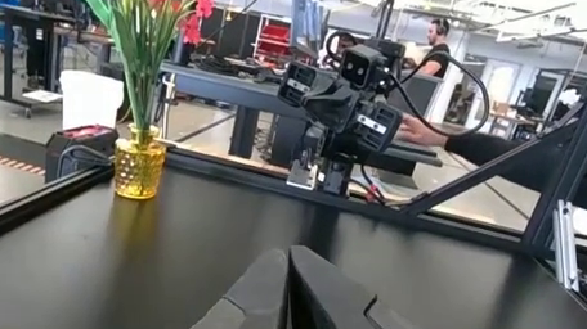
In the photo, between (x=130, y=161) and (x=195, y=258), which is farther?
(x=130, y=161)

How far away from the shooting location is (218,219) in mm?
591

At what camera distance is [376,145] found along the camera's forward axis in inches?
22.68

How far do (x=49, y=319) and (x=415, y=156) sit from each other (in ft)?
3.097

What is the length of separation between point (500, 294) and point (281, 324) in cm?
60.2

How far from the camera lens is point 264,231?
59.0 centimetres

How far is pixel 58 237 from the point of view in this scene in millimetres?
440

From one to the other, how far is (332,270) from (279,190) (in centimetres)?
67.7

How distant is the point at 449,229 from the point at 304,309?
28.64 inches

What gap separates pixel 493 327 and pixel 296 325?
1.583 ft

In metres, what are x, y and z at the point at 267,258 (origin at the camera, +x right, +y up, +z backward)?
(-0.006, -0.022, -0.095)

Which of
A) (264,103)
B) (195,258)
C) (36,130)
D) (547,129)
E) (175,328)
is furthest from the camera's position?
(36,130)

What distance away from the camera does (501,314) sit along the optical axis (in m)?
0.525

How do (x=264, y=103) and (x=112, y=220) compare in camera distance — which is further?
(x=264, y=103)

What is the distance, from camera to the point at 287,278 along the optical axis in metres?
0.084

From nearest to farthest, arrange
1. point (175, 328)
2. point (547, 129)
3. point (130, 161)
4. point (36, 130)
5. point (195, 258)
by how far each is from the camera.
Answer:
point (175, 328) → point (195, 258) → point (130, 161) → point (547, 129) → point (36, 130)

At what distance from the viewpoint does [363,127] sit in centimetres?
58.3

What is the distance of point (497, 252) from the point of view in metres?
0.736

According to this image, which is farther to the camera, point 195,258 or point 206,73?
point 206,73

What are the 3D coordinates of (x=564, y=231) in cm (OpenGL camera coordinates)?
(43.5, -11.1, -71.0)

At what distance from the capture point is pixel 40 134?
3251 millimetres

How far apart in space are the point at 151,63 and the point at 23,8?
406.6cm

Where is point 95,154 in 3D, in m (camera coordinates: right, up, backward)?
(-0.312, 0.016, -0.631)
